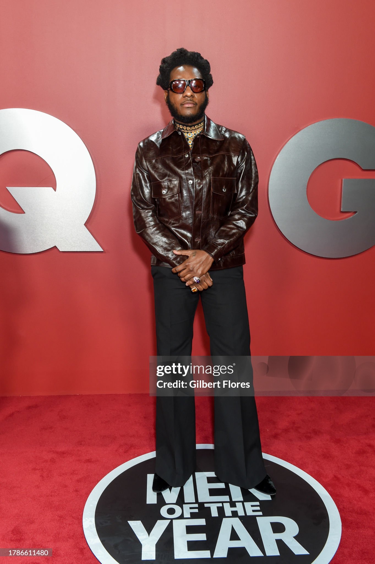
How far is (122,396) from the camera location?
3.23 m

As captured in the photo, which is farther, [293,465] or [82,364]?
[82,364]

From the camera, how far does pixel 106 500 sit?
7.04ft

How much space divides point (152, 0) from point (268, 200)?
139cm

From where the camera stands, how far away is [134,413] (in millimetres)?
2988

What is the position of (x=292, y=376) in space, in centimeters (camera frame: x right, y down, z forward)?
(74, 66, 327)

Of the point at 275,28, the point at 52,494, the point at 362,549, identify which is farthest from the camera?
the point at 275,28

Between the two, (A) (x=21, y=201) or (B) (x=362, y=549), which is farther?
(A) (x=21, y=201)

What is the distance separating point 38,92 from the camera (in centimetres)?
285

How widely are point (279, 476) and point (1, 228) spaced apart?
2218 millimetres

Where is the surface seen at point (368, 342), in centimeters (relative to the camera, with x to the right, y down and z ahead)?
(128, 43, 328)

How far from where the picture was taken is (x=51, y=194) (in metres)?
2.94

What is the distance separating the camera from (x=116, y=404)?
3115 mm

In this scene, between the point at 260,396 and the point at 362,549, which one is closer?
the point at 362,549

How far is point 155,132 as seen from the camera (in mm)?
2799

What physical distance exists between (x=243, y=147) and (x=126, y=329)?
1.54 metres

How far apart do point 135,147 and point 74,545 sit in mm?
2203

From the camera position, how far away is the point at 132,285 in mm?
3137

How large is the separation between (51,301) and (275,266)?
5.04 ft

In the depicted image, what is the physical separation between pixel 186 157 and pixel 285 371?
1772 millimetres

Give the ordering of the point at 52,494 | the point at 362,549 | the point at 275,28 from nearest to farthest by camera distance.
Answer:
1. the point at 362,549
2. the point at 52,494
3. the point at 275,28

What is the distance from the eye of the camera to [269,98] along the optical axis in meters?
2.91

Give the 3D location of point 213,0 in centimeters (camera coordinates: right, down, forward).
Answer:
(15, -168, 277)
